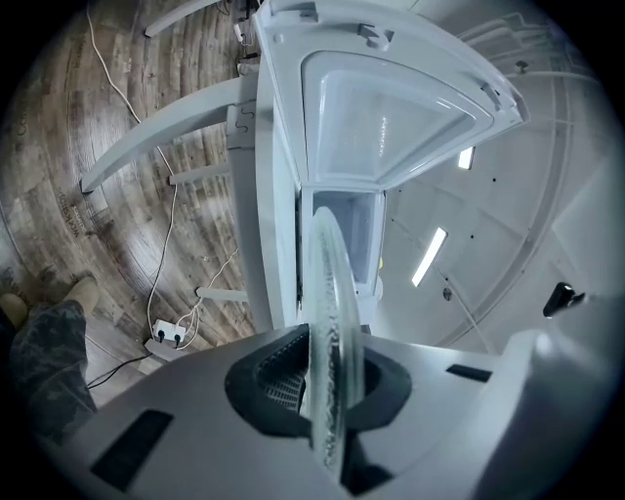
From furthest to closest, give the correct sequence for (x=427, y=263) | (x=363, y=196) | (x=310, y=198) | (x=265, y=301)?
1. (x=427, y=263)
2. (x=363, y=196)
3. (x=310, y=198)
4. (x=265, y=301)

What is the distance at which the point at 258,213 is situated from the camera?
183mm

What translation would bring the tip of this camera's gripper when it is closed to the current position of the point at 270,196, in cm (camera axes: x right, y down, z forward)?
(-6.3, -12.2, 6.6)

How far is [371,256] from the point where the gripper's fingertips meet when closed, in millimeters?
355

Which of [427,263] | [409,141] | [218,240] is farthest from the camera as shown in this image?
[427,263]

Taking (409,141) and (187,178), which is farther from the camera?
(187,178)

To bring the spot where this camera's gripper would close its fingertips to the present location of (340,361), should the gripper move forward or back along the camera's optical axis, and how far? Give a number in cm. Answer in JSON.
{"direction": "back", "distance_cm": 4.1}

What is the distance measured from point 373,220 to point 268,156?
13.07 inches

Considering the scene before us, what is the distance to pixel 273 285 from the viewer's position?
0.719 ft

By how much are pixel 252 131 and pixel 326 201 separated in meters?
0.492

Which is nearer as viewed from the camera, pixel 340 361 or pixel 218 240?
pixel 340 361

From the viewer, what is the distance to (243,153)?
17.0 cm

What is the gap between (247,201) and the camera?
19.2cm

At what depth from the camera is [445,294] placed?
74.37 inches

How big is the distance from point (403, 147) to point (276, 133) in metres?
0.187

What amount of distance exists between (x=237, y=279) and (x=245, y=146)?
1.516 metres

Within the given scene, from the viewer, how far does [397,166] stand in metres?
0.227

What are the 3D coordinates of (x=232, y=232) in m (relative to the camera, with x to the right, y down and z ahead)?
(-0.788, -0.179, 1.332)

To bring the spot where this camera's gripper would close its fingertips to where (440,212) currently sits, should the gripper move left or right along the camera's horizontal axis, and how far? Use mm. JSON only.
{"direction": "right", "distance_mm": 2775}

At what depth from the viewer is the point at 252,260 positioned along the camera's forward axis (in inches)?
8.61

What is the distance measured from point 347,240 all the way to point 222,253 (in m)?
1.078

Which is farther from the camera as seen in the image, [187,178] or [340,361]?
[187,178]

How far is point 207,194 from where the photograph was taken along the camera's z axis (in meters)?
0.927

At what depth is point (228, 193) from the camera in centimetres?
119.8

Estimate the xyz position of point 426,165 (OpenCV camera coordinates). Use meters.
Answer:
(0.181, -0.138, 0.182)

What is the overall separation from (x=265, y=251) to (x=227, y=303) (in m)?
1.345

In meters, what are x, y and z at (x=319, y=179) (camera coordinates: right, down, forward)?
(0.015, -0.164, 0.315)
